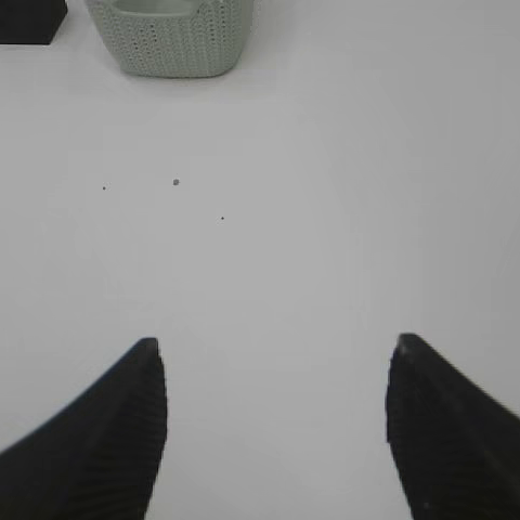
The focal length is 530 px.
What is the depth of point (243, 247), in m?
0.41
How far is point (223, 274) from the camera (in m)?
0.40
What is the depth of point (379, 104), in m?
0.51
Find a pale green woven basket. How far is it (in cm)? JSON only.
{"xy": [164, 38], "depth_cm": 49.1}
